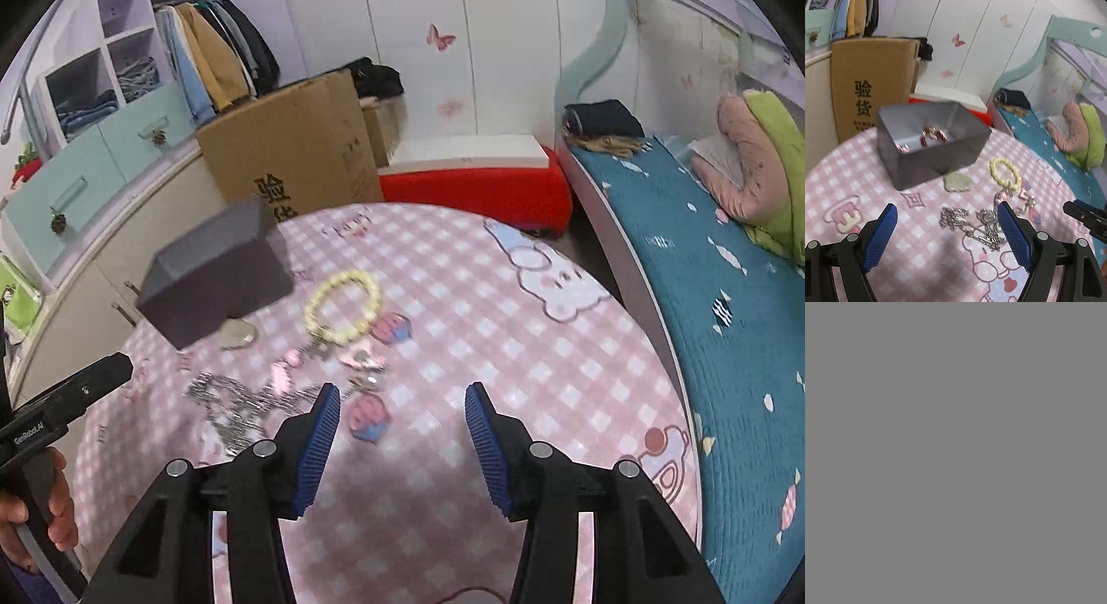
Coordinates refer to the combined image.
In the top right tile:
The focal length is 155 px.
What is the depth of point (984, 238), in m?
0.175
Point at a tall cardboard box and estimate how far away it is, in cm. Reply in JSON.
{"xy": [868, 87], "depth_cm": 65.1}
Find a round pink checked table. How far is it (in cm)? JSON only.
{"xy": [848, 189], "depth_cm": 16.8}
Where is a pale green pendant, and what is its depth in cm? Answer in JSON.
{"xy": [957, 182], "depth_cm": 21.7}
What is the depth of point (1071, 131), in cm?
106.8
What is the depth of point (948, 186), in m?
0.211
